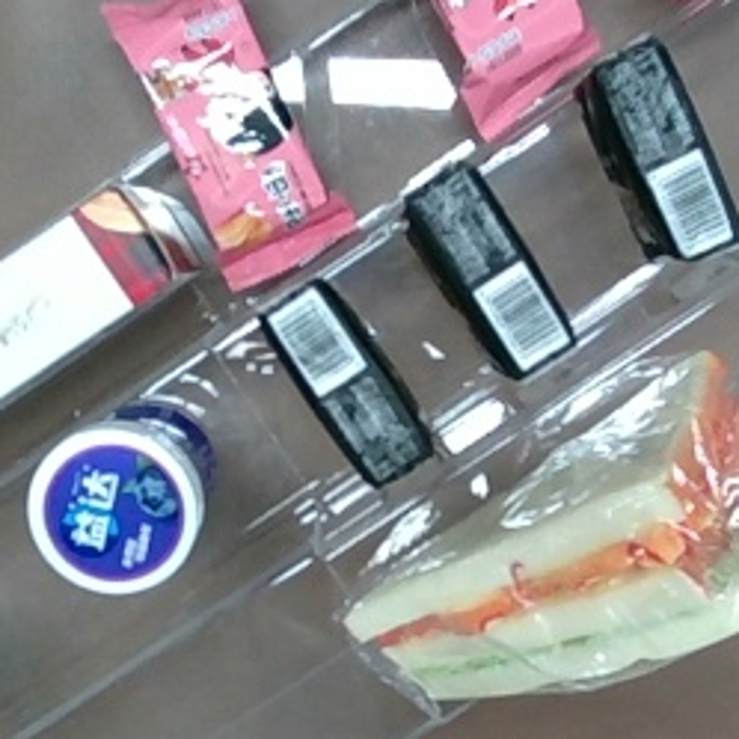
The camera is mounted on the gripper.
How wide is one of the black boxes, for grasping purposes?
3.2 cm
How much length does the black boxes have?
7.2 cm
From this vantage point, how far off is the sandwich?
31.0 cm
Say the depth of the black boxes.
38.4 cm
